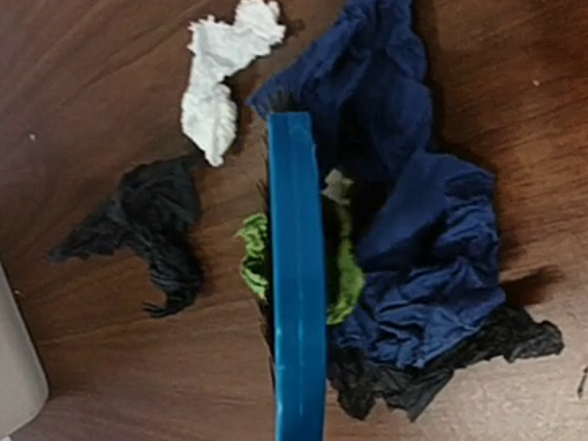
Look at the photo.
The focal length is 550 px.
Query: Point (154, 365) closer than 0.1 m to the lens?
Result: No
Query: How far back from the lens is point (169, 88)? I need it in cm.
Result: ~19.8 cm
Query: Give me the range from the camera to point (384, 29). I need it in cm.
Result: ~13.2 cm
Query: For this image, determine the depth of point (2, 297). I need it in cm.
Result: ~36.0 cm
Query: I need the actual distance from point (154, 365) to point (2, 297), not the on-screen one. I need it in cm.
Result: ~16.7 cm
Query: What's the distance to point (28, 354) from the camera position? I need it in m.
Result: ~0.371 m
